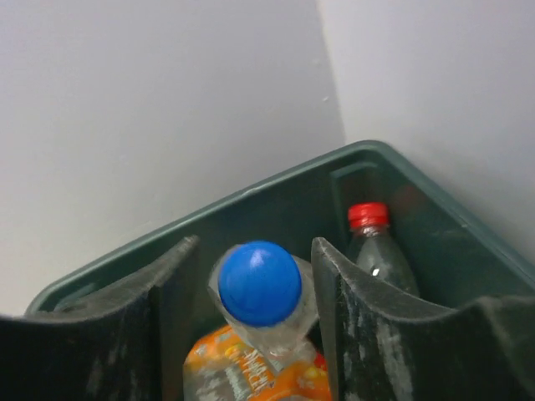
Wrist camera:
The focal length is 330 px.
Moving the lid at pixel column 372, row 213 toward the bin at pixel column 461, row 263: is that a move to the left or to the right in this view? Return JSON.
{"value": "right"}
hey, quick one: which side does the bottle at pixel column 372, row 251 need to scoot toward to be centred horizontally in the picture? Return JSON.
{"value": "left"}
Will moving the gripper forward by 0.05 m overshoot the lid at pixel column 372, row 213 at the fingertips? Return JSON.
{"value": false}
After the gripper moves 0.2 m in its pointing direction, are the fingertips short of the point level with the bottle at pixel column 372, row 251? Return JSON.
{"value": false}
